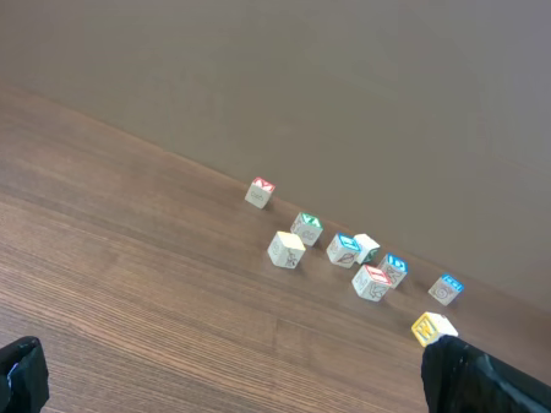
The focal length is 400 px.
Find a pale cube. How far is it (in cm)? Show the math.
Pixel: (285, 248)
Edges: (278, 265), (294, 234)
Span in the image = √((294 - 278)² + (265 - 234)²) = 35 px
Real span ≈ 4.1 cm
Distance = focal length · real span / span in the image = 400 · 4.1 / 35 = 46.9 cm
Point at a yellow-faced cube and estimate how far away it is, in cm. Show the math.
Pixel: (432, 326)
Edges: (414, 333), (449, 322)
Span in the image = √((449 - 414)² + (333 - 322)²) = 37 px
Real span ≈ 4.0 cm
Distance = focal length · real span / span in the image = 400 · 4.0 / 37 = 43.2 cm
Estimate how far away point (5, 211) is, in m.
0.361
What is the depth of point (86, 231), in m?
0.384
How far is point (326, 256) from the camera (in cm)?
53.6
